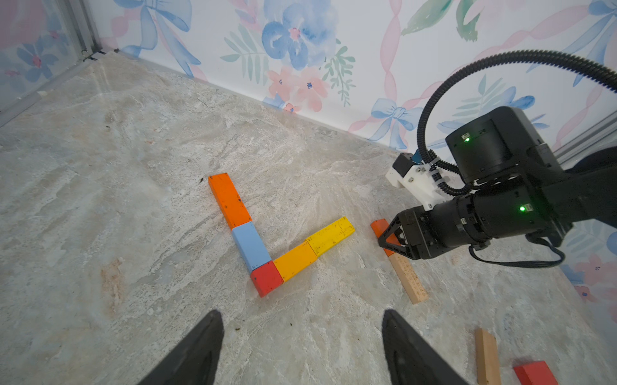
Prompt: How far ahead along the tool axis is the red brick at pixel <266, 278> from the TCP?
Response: Around 13.2 centimetres forward.

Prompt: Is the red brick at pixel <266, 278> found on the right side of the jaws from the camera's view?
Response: no

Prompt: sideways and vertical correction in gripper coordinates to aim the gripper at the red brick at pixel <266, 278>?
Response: Shift 4.6 centimetres left and 11.8 centimetres down.

